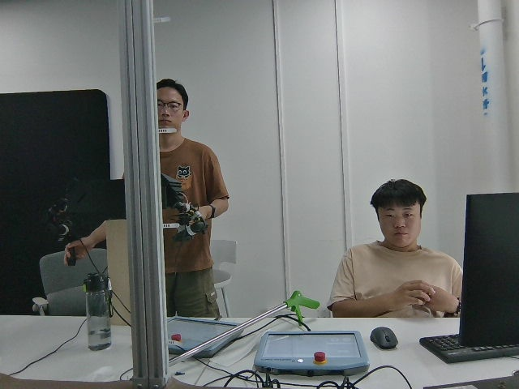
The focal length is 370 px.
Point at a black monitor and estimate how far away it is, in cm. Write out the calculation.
Pixel: (489, 319)
Opposite edges: (488, 194), (488, 344)
Span in pixels = 344 − 194 = 150 px
Real span ≈ 31.3 cm
Distance from the camera = focal length × real span / span in pixels = 370 × 31.3 / 150 = 77.2 cm
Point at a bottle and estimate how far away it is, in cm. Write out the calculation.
Pixel: (96, 284)
Opposite edges: (95, 273), (99, 350)
Span in pixels = √((99 − 95)² + (350 − 273)²) = 77 px
Real span ≈ 24.2 cm
Distance from the camera = focal length × real span / span in pixels = 370 × 24.2 / 77 = 116.3 cm
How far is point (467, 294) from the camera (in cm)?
75.3
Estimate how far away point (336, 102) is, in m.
2.58
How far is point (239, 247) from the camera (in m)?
2.68
